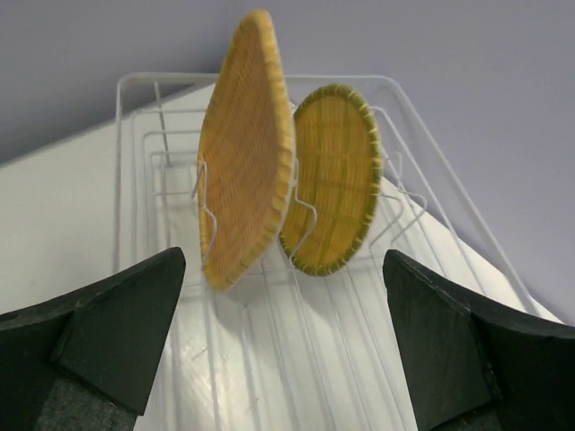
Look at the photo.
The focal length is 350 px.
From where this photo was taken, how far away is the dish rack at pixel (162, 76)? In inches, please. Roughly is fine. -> The dish rack at pixel (162, 76) lies at roughly 20 inches from the camera.
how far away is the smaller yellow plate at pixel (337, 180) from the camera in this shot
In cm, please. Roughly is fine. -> From the lens, the smaller yellow plate at pixel (337, 180) is about 32 centimeters away.
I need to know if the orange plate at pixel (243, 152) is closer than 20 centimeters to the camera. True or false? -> False
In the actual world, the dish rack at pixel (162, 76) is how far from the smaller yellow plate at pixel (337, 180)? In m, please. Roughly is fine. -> The estimated distance from the smaller yellow plate at pixel (337, 180) to the dish rack at pixel (162, 76) is 0.34 meters.
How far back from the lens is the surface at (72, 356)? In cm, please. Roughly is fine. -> The surface at (72, 356) sits 8 centimeters from the camera.
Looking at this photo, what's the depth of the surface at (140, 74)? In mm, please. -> The surface at (140, 74) is at a depth of 488 millimeters.
